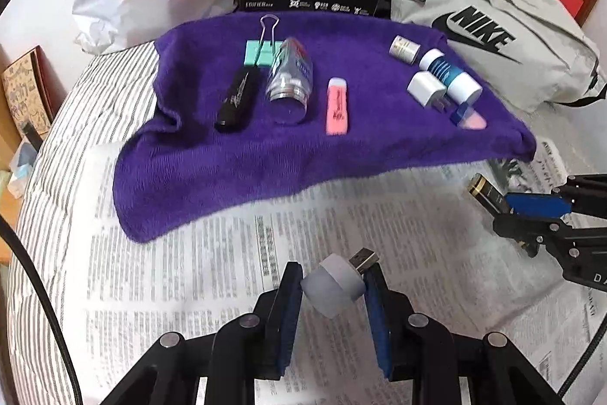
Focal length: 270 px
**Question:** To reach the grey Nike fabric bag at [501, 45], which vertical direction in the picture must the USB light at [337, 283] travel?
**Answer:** up

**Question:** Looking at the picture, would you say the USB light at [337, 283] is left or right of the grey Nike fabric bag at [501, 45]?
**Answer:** left

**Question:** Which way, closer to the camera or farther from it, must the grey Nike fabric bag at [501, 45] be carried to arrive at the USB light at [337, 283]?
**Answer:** closer

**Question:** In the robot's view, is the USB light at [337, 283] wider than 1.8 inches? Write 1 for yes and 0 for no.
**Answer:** 0

